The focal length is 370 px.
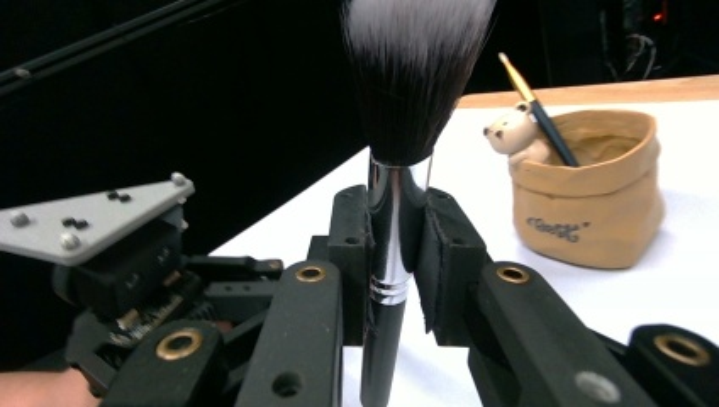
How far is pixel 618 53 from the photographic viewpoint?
5.044 ft

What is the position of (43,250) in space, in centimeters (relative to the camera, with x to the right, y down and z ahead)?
(-12.4, 1.8, 14.4)

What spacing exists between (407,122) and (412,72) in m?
0.01

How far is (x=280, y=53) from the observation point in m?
0.92

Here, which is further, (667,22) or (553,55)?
(667,22)

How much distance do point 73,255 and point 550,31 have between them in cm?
142.9

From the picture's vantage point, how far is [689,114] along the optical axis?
31.5 cm

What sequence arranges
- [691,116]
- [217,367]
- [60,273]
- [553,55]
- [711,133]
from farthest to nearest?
[553,55] → [691,116] → [711,133] → [60,273] → [217,367]

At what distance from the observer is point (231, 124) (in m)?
0.89

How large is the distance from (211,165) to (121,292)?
768 millimetres

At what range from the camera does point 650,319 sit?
188mm

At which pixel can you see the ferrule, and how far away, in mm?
[387, 229], 91 mm

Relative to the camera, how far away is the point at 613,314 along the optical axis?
199 mm

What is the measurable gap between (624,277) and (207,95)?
859mm

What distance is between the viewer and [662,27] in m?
1.51

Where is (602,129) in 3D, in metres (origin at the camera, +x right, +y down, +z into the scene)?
(0.154, -0.046, 0.231)

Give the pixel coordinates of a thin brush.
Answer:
(536, 102)

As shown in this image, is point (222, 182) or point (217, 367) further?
point (222, 182)

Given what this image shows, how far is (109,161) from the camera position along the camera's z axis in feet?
2.52
